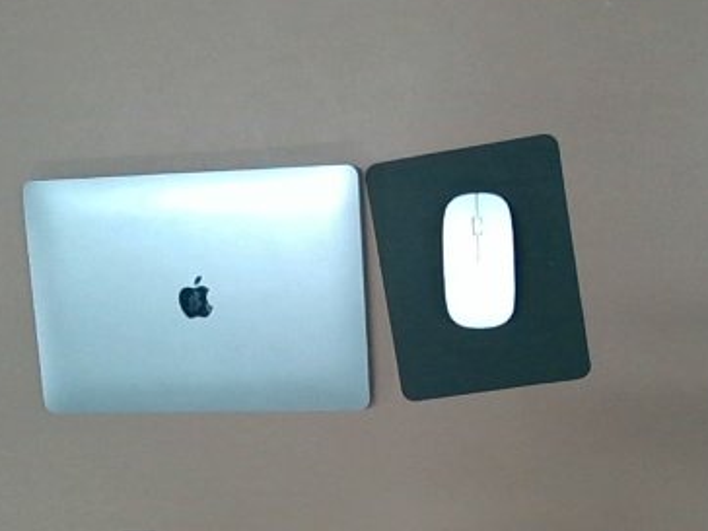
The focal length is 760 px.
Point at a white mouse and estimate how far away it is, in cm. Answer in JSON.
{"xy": [481, 277], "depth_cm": 62.1}
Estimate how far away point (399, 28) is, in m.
0.628
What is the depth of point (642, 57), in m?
0.612
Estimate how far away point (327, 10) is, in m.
0.632
